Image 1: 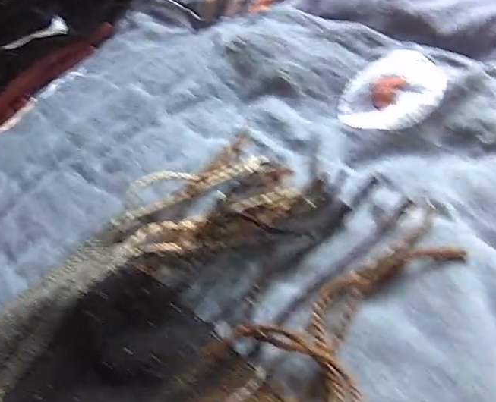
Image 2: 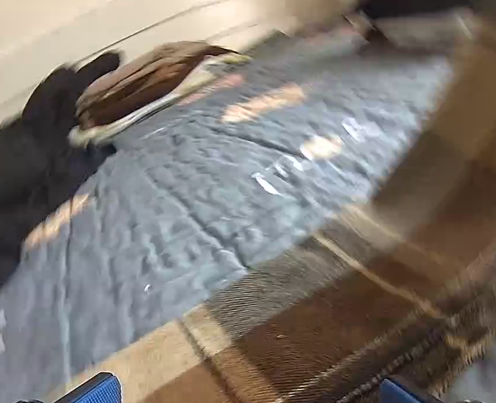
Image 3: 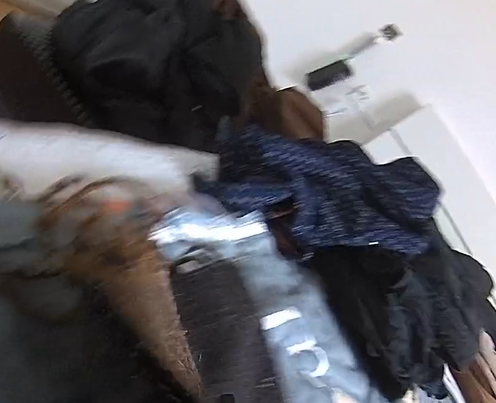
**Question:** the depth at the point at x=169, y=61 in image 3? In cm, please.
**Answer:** 85.1 centimetres

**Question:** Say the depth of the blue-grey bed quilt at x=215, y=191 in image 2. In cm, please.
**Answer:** 61.7 centimetres

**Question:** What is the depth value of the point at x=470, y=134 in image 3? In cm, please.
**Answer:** 174.7 centimetres

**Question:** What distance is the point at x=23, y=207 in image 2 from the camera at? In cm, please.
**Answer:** 82.7 centimetres

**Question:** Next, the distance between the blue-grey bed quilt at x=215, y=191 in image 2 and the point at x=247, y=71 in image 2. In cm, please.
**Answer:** 103.8 centimetres

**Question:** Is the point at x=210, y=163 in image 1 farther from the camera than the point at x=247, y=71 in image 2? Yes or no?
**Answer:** no

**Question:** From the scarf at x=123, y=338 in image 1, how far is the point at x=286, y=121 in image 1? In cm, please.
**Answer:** 16.2 centimetres

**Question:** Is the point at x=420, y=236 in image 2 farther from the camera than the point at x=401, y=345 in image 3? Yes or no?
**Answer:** no

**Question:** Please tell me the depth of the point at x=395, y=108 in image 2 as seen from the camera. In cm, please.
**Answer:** 63.3 centimetres

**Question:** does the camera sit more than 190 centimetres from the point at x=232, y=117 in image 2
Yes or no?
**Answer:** no

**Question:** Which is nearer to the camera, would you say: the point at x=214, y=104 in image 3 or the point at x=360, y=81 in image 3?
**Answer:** the point at x=214, y=104 in image 3

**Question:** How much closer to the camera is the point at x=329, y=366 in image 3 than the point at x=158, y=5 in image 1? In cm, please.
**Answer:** 16.3 centimetres

